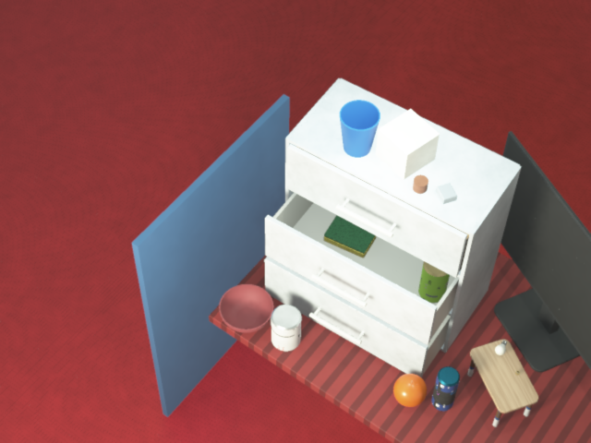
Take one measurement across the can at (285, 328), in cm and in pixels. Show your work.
Real span ≈ 7.0 cm
Opposite edges: (271, 328), (300, 328)
Span in pixels = 300 - 271 = 29 px
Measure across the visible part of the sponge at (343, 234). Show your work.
Real span ≈ 11.5 cm
Opposite edges: (329, 227), (369, 247)
Span in pixels = √((369 - 329)² + (247 - 227)²) = 45 px
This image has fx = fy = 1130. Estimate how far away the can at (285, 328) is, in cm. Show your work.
Depth = focal length × real span / span in pixels = 1130 × 7.0 / 29 = 272.8 cm
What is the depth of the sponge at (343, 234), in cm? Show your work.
Depth = focal length × real span / span in pixels = 1130 × 11.5 / 45 = 288.8 cm
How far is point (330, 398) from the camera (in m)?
2.765
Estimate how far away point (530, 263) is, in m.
2.791
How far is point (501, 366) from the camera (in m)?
2.696
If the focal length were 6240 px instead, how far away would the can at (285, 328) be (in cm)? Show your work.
Depth = focal length × real span / span in pixels = 6240 × 7.0 / 29 = 1506.2 cm
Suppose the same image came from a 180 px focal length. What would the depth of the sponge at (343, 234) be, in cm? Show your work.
Depth = focal length × real span / span in pixels = 180 × 11.5 / 45 = 46.0 cm
